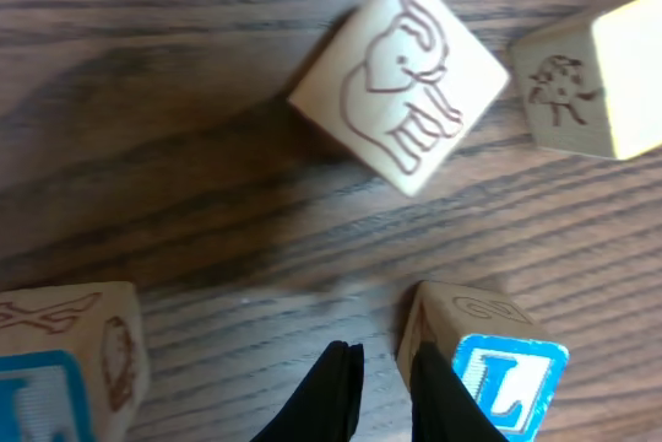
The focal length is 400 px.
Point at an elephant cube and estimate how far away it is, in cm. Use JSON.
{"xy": [397, 79], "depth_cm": 7.1}
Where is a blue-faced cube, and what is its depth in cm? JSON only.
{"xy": [54, 360], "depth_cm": 7.2}
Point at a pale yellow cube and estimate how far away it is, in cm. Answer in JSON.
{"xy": [630, 74], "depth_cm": 8.2}
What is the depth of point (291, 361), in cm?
11.6
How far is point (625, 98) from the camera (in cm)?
8.3
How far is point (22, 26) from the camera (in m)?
0.08
